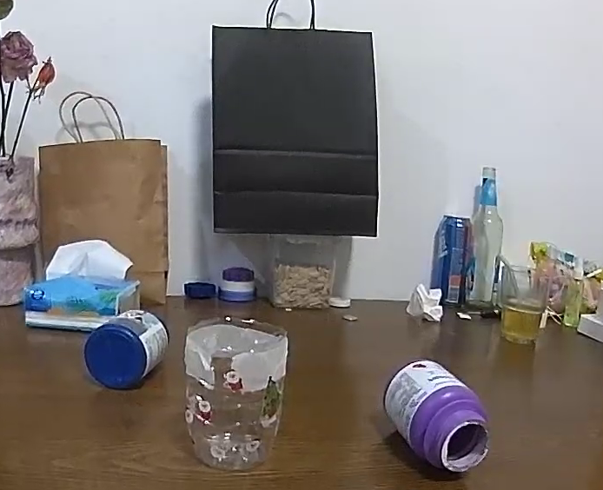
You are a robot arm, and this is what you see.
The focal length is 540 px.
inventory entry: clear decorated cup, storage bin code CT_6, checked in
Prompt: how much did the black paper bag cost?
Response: can't tell the price from a photo.

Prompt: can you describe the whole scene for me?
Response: it's a brown wooden table with a bunch of everyday items on it, in front of a plain light wall. a clear decorated cup stands near the front between two containers lying on their sides, one with a blue lid and one purple and open. further back there are paper bags, a pack of tissues, a glass bottle, a can and a mug of yellowish drink.

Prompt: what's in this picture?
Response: a wooden table against a pale wall, with paper bags, tissues, bottles, jars and a clear cup with festive decorations on it.

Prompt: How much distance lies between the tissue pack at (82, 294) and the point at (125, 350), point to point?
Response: 0.209 m

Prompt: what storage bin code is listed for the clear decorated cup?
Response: the bin code listed is CT_6.

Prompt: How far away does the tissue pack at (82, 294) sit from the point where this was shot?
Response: 0.626 m

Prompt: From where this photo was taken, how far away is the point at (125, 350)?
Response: 0.454 m

